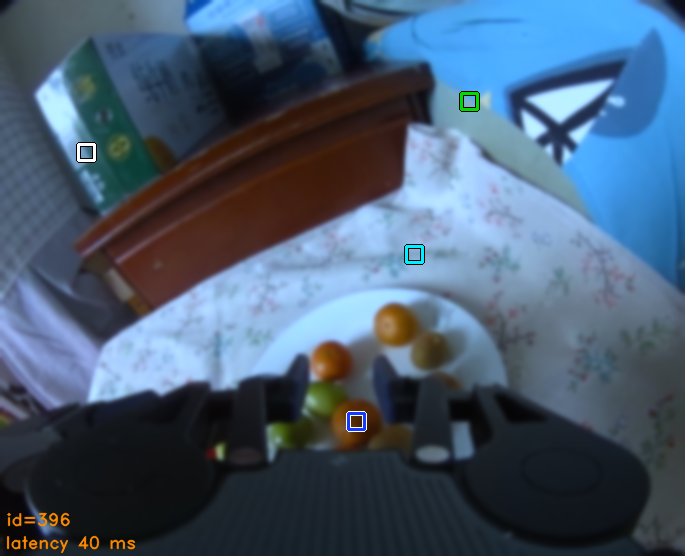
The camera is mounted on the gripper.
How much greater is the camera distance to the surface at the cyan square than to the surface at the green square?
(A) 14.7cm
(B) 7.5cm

B

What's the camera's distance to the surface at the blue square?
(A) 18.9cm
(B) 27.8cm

A

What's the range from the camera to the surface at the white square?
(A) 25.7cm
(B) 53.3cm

A

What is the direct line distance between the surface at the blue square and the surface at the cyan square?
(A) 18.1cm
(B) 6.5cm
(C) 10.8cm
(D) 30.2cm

A

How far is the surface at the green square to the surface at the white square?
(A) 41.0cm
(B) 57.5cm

A

